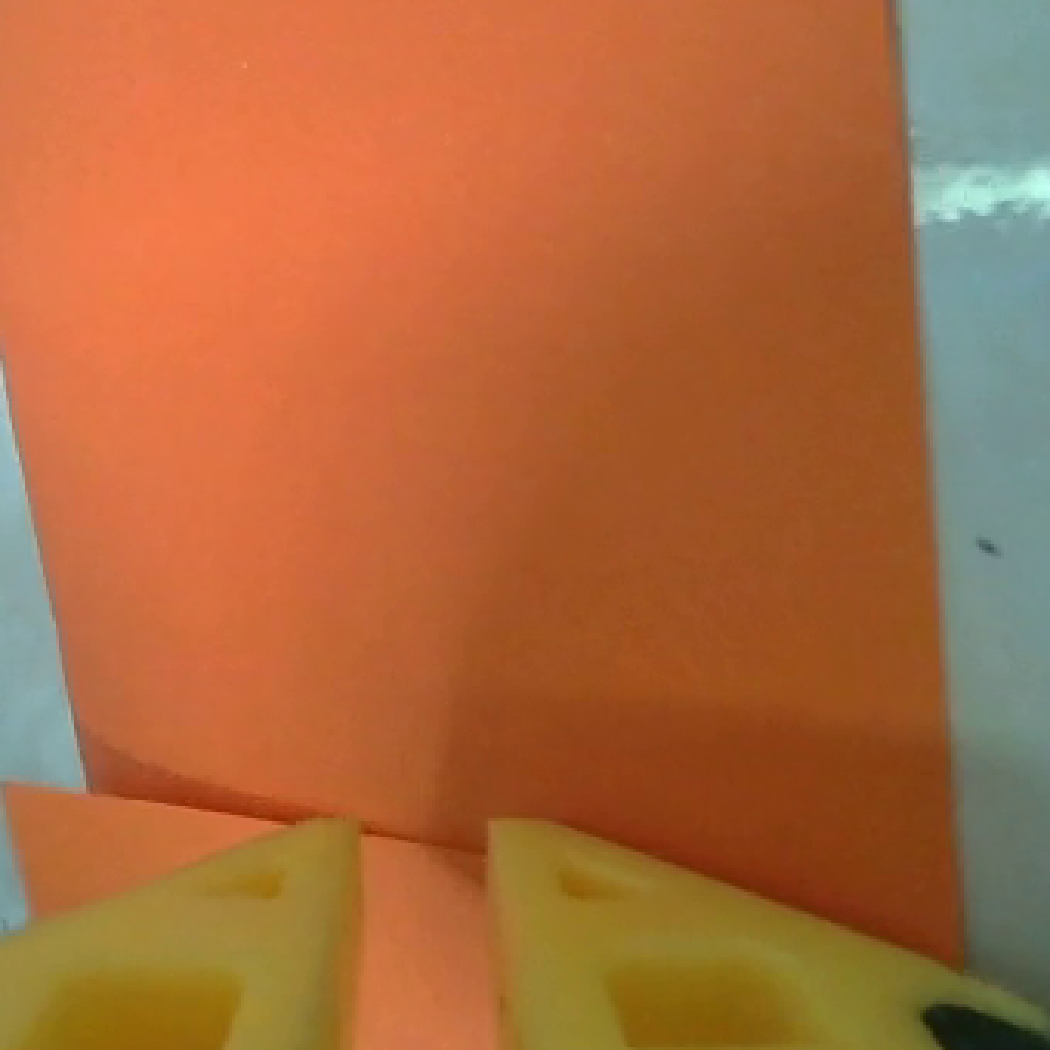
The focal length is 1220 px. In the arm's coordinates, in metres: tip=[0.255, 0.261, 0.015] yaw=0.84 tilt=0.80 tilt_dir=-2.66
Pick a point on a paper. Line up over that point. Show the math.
Paper: pixel (452, 282)
Going straight down, the gripper lands at: (498, 835)
Offset right in the image ≈ -0.004 m
Offset up in the image ≈ 0.045 m
Image right, in the arm's axes = (cos(yaw), sin(yaw)) = (cos(0.84), sin(0.84)) = (0.667, 0.745)
Image up, in the arm's axes = (-sin(yaw), cos(yaw)) = (-0.745, 0.667)
Move = offset right × image right + offset up × image up = -0.004 × (0.667, 0.745) + 0.045 × (-0.745, 0.667) = (-0.036, 0.027) m
Target = tip + move = (0.255, 0.261) + (-0.036, 0.027) = (0.219, 0.288) m
Distance to move = √((-0.036)² + 0.027²) = 0.045 m
Lined up already (within 0.02 m)? 0.045 ≥ 0.02, so no
